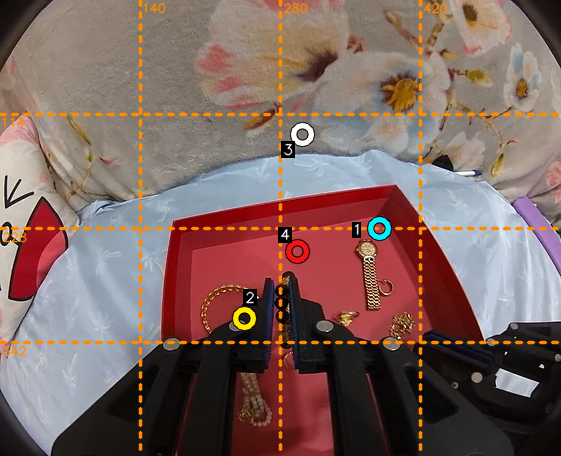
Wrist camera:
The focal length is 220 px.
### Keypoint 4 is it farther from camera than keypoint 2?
yes

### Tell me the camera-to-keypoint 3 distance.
around 28.5 cm

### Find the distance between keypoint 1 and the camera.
around 23.5 cm

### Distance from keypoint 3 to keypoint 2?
around 26.5 cm

